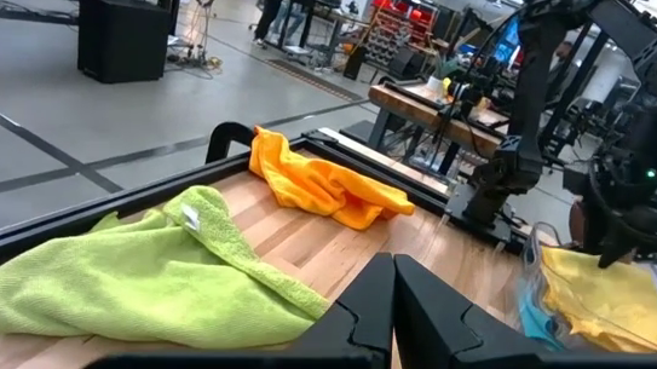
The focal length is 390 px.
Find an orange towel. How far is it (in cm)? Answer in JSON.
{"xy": [316, 185], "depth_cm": 56.6}
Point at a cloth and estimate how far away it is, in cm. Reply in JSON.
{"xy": [606, 299], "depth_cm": 47.9}
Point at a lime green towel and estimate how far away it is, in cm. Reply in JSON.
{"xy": [162, 278], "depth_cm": 34.3}
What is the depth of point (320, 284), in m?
0.437
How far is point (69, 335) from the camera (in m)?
0.280
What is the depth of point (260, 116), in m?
3.255
